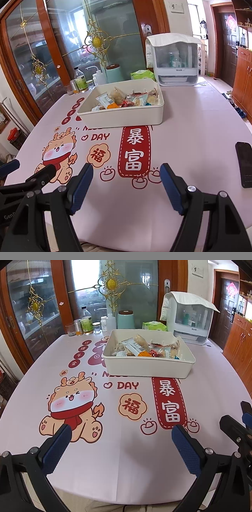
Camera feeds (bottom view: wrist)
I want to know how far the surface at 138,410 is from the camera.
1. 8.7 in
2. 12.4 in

2

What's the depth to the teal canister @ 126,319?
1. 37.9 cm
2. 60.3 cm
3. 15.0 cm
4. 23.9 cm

2

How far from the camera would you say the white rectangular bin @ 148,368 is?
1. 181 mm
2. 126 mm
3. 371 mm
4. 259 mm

3

